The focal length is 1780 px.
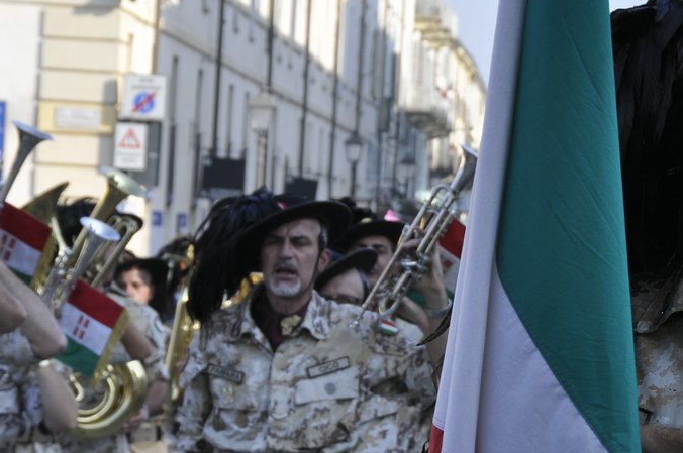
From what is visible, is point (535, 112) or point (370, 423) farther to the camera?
point (370, 423)

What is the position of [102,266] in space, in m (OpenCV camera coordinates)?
(-1.11, 0.19, 8.29)

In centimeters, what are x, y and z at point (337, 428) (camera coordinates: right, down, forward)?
(-1, 83, 731)

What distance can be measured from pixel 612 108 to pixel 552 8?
0.19 metres

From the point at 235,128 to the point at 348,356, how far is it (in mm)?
30541

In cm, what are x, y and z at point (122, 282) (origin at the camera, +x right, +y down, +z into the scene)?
(-137, 35, 1125)

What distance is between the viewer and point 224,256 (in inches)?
317

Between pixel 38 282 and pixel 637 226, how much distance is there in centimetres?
449

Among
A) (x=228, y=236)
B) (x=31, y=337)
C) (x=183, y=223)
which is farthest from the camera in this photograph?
(x=183, y=223)

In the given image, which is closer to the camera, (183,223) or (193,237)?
(193,237)

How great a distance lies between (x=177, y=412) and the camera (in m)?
7.70

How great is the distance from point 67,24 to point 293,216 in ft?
54.7

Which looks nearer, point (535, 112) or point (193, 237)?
point (535, 112)

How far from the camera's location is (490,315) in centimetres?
286

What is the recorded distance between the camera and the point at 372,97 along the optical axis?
6419 centimetres

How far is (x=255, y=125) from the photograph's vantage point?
30931 mm

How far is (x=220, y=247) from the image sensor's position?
321 inches

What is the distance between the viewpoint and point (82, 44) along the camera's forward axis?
939 inches

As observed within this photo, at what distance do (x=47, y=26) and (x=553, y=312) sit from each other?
2155cm

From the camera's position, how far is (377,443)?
24.3ft

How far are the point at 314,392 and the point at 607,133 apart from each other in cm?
453

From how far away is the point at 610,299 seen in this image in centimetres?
280

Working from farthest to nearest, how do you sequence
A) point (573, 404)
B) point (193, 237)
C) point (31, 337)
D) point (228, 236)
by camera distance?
1. point (193, 237)
2. point (228, 236)
3. point (31, 337)
4. point (573, 404)
